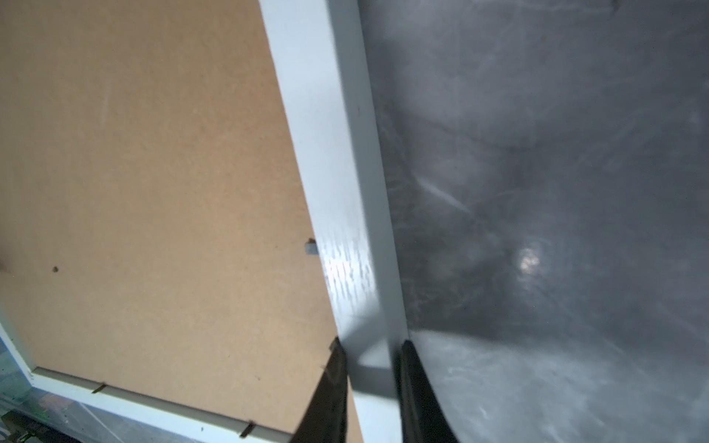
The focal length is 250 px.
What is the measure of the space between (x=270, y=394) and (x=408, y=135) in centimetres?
14.7

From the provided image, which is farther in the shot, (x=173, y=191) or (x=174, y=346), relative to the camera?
(x=174, y=346)

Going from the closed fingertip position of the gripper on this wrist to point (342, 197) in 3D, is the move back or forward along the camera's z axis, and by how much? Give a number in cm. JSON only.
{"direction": "back", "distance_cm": 2.1}

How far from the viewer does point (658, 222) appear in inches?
2.74

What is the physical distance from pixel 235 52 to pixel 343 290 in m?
0.086

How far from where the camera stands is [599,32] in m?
0.062

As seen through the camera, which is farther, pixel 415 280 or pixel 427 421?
pixel 415 280

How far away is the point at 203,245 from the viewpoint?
116 mm

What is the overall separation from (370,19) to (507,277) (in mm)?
92

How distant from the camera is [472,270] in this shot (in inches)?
3.55

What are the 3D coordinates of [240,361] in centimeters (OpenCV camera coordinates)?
(-7.1, 7.5, 13.4)

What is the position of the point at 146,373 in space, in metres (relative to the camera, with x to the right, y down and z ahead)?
(-0.152, 0.100, 0.167)

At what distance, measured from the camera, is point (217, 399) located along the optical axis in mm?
152

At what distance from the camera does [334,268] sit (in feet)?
0.262

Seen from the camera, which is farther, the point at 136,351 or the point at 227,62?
the point at 136,351

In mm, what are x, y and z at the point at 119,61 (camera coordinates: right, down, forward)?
(-101, -57, 98)

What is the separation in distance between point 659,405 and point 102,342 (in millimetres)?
299

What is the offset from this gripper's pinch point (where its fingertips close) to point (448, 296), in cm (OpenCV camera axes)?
(3.1, -2.1, 0.2)

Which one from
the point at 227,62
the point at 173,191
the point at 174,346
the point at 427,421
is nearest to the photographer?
the point at 427,421

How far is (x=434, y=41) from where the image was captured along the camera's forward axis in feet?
0.242

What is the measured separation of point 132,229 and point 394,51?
0.143m

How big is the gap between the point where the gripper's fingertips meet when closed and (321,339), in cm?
3.1

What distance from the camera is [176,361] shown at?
0.151 m

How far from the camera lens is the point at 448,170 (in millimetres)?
83

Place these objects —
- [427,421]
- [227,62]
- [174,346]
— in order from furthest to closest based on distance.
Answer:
[174,346]
[227,62]
[427,421]

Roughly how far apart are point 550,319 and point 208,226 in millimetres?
142

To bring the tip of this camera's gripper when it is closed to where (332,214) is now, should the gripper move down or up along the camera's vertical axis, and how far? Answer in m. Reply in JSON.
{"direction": "up", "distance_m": 0.051}
